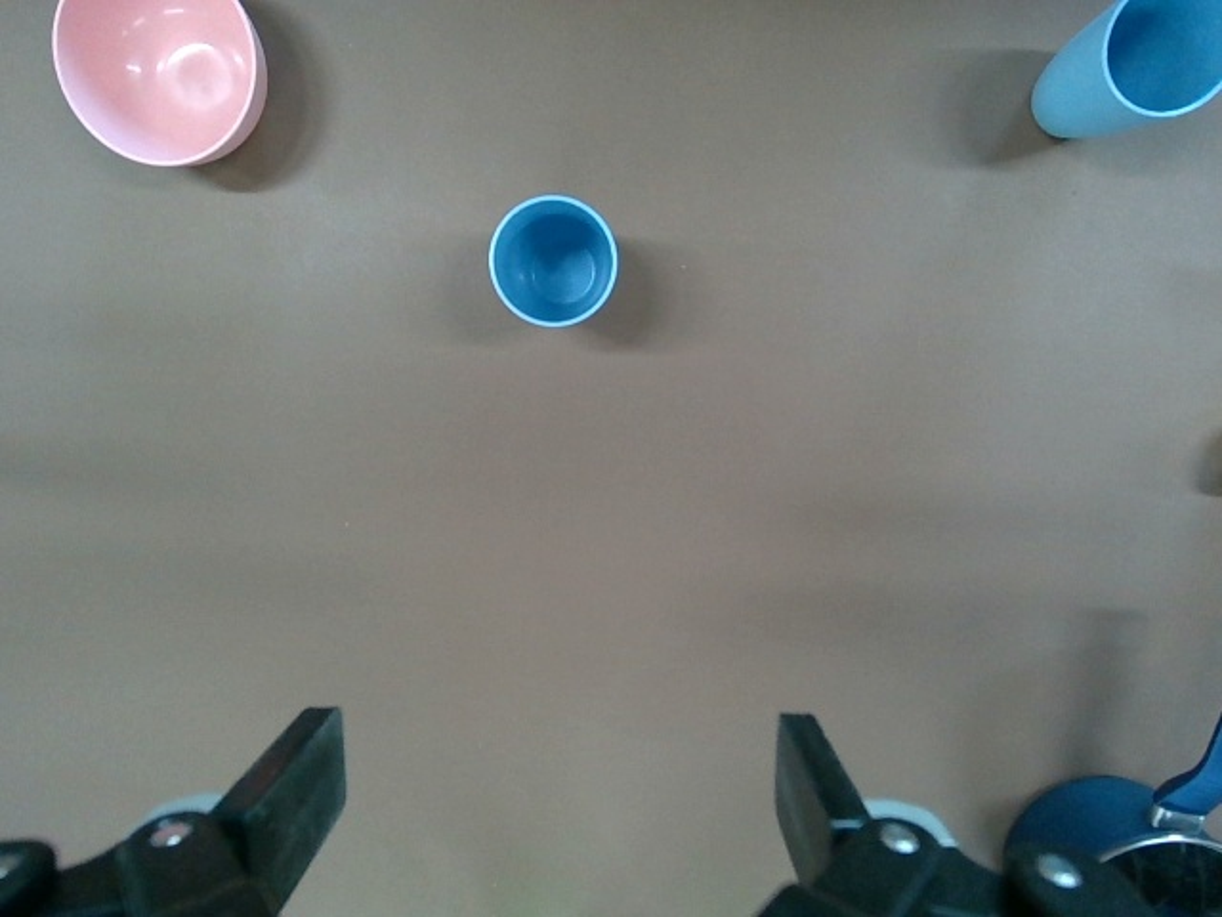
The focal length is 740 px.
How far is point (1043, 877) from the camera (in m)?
0.09
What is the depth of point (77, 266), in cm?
56.8
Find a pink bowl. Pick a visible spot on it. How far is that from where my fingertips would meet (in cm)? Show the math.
Where the fingertips would meet: at (567, 730), depth ≈ 16.4 cm
Pink bowl: at (159, 79), depth ≈ 52.6 cm
Forward = object depth - fingertip depth = 52.6 - 16.4 = 36.2 cm
Right of the fingertips ≈ -31.7 cm
Down from the fingertips ≈ -33.4 cm
Straight-line distance = sqrt(forward^2 + right^2 + down^2) = sqrt(36.2^2 + (-31.7)^2 + (-33.4)^2) = 58.6 cm
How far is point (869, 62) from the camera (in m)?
0.52
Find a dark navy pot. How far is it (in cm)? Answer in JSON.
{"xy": [1108, 843], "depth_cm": 55.3}
